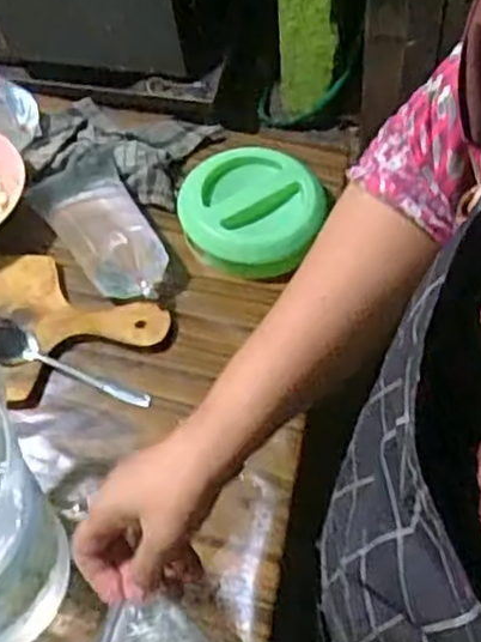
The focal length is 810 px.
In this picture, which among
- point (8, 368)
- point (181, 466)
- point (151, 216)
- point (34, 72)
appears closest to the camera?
point (181, 466)

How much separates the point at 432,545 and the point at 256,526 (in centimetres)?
43.7

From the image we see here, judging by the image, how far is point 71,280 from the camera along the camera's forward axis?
0.845 metres

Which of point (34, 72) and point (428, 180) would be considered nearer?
point (428, 180)

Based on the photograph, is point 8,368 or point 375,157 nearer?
point 375,157

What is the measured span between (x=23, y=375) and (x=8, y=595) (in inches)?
9.90

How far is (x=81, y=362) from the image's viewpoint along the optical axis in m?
0.798

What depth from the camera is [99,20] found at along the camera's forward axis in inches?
61.58

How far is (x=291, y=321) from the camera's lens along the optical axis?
1.568 ft

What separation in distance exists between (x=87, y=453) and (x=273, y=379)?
335 millimetres

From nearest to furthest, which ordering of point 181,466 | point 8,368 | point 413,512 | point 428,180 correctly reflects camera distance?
1. point 413,512
2. point 428,180
3. point 181,466
4. point 8,368

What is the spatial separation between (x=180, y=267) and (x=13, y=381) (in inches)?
7.52

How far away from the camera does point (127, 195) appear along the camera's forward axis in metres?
0.862

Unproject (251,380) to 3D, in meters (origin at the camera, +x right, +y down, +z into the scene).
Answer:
(0.007, 0.034, 0.482)

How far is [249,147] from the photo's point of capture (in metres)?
0.885

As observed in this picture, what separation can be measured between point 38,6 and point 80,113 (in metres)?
0.684

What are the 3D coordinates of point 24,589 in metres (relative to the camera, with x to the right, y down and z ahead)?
(-0.143, 0.179, 0.582)

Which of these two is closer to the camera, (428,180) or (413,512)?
(413,512)

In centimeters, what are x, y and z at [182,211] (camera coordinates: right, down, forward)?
(-5.8, -11.2, 83.3)

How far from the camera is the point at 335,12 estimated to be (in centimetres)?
140.9

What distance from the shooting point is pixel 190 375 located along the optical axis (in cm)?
78.4

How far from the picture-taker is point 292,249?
2.747 feet

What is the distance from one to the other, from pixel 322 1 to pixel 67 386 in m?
0.900
